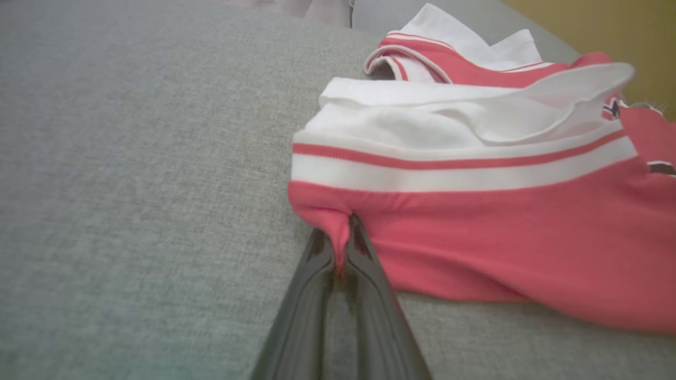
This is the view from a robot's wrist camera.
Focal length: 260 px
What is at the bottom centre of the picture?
It is a pair of dark gripper fingers.
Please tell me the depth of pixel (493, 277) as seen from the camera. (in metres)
From where the picture was taken, pixel (493, 277) is about 0.092 meters away.
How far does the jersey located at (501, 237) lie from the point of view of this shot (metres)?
Relative to the camera, the jersey located at (501, 237) sits at a depth of 0.105 meters.
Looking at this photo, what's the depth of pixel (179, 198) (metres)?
The distance from the camera to pixel (179, 198) is 0.092 meters.
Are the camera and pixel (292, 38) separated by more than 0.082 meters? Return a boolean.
true
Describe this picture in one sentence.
A dark two-fingered gripper pinches the edge of a red and white piece of clothing lying on a grey fabric surface.
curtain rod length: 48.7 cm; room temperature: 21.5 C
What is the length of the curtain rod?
48.7 cm
